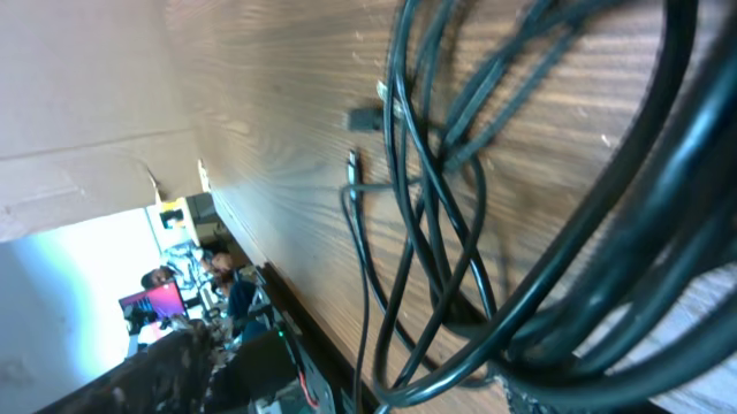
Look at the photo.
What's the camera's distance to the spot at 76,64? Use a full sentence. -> The distance between the camera and the spot at 76,64 comes out to 66.5 cm.
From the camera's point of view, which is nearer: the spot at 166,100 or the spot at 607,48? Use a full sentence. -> Comparing how far the spot at 166,100 and the spot at 607,48 are from the camera, the nearer is the spot at 607,48.
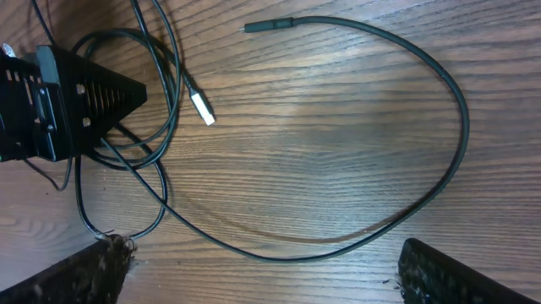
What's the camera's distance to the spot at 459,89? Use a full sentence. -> The distance between the camera and the spot at 459,89 comes out to 16.6 cm.
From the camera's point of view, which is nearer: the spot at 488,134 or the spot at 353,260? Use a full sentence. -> Comparing how far the spot at 488,134 and the spot at 353,260 are from the camera, the nearer is the spot at 488,134.
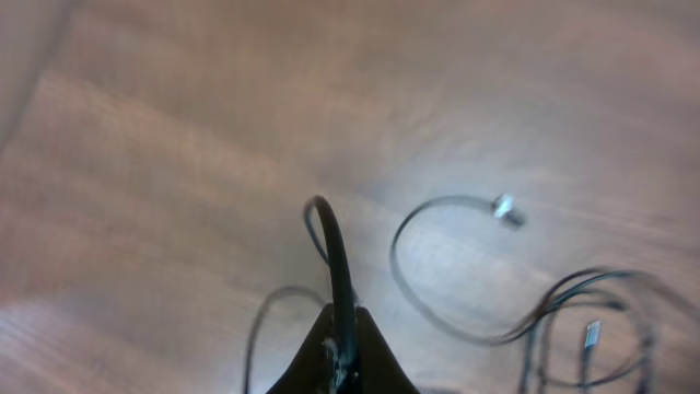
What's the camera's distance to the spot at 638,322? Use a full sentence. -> The distance between the camera and the spot at 638,322 comes out to 42.6 cm.
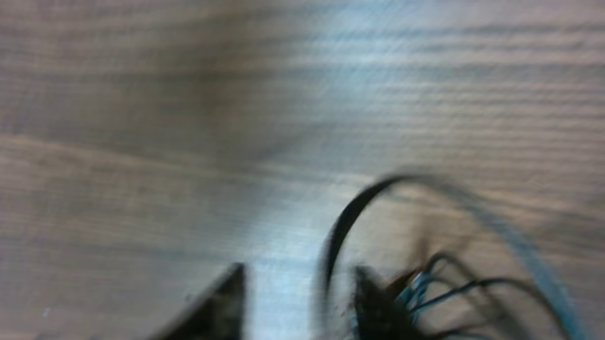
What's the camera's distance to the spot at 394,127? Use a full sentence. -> The distance between the camera and the spot at 394,127 comes out to 19.4 cm.
